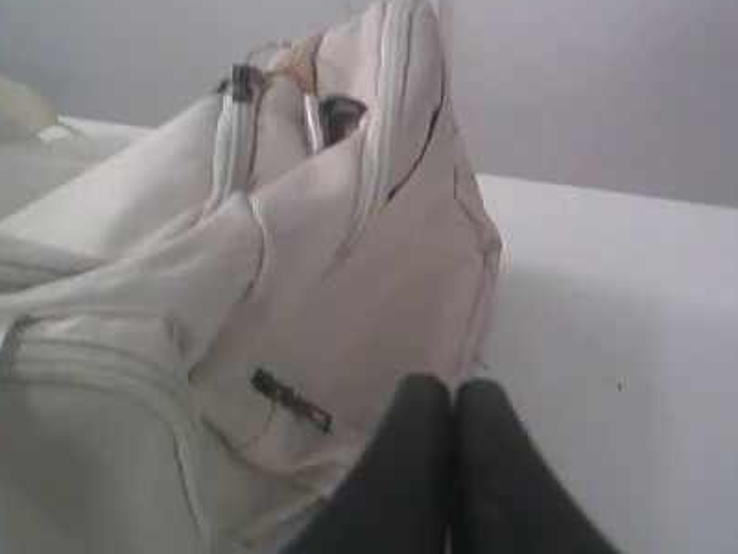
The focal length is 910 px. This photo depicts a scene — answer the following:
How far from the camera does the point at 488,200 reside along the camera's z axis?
736 mm

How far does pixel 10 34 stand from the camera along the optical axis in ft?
4.34

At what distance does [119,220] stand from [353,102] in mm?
109

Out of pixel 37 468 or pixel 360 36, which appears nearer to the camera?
pixel 37 468

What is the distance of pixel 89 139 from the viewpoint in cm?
56.8

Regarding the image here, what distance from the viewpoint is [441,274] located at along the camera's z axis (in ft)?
1.70

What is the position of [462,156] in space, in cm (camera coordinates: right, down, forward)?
(5.7, -7.4, 55.0)

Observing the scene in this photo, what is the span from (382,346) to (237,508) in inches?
4.27

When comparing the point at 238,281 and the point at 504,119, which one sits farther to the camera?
the point at 504,119

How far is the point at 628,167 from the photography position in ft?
3.77

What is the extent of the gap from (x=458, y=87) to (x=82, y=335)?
3.105 feet

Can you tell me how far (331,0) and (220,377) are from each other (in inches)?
34.90

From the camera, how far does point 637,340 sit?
1.812 ft

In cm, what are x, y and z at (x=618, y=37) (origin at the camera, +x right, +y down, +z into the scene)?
(30.3, -29.0, 106.8)

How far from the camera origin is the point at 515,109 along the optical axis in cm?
115.7

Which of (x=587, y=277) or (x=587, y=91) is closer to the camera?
(x=587, y=277)

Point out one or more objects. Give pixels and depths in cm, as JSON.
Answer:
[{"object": "cream duffel bag", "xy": [198, 337], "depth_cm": 29.8}]

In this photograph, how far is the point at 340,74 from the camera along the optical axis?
0.43 metres
